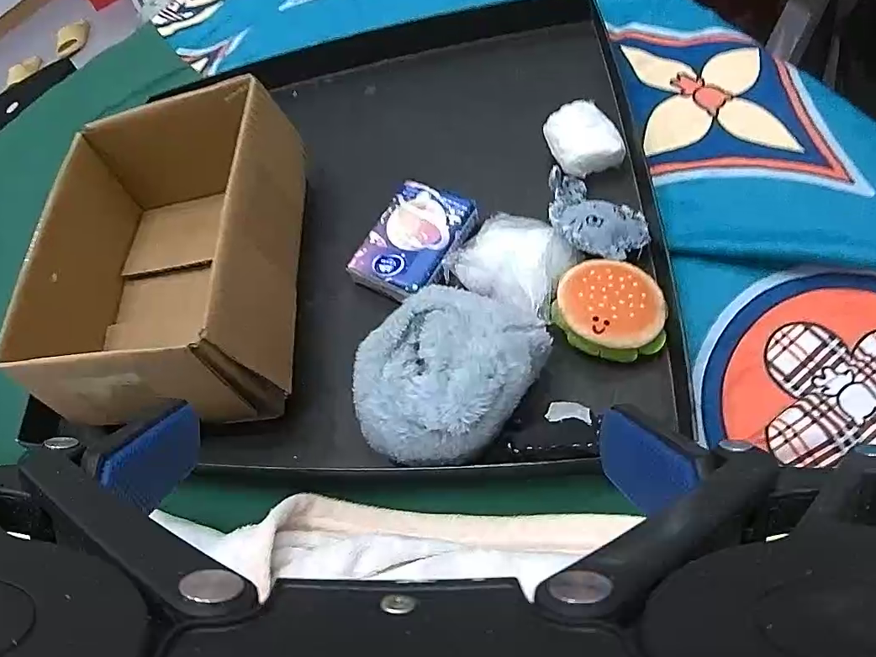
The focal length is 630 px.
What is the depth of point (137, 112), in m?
0.396
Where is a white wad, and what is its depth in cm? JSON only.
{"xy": [583, 138], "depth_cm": 36.5}
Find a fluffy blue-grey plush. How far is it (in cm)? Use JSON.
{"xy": [440, 373], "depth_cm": 27.3}
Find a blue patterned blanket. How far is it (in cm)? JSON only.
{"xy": [801, 222], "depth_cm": 31.5}
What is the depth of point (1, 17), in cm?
227.9
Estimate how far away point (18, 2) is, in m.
2.282
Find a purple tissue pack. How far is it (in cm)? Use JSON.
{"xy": [414, 239], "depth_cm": 36.9}
